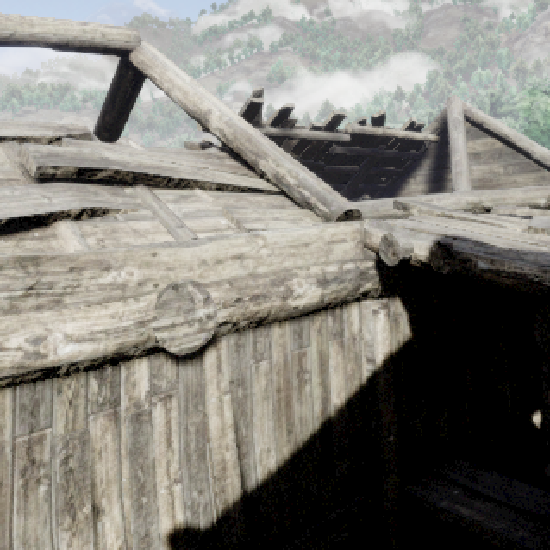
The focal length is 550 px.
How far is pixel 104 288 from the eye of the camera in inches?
166

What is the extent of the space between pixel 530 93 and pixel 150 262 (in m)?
34.6

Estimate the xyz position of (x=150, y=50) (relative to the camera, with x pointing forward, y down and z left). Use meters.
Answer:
(8.54, -3.44, 1.86)

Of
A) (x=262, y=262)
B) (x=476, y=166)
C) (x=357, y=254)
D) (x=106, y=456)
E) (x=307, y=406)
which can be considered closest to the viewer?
(x=106, y=456)

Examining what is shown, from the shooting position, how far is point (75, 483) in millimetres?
4054

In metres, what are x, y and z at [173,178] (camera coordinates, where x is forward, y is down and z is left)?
(5.57, -0.97, 0.98)

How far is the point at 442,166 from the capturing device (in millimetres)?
15282

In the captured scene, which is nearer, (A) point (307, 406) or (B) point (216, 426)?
(B) point (216, 426)

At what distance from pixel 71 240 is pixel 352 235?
2.76m

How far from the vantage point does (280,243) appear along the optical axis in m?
5.24

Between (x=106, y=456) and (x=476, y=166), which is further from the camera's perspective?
(x=476, y=166)

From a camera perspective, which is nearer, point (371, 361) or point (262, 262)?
point (262, 262)

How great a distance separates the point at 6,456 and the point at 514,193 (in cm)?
768

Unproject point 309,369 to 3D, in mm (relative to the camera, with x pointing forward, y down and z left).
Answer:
(5472, 918, -361)

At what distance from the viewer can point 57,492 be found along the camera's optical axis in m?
3.98

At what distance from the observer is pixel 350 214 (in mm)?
5881

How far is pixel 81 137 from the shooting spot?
5981 millimetres

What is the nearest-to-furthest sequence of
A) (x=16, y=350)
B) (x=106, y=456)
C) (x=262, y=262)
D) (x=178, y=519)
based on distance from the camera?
(x=16, y=350) → (x=106, y=456) → (x=178, y=519) → (x=262, y=262)

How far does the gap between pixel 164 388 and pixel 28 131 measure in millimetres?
2930

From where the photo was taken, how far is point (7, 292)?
151 inches

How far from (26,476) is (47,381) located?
0.61 meters

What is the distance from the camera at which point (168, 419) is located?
14.9 feet

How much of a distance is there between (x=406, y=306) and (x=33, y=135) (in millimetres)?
4275
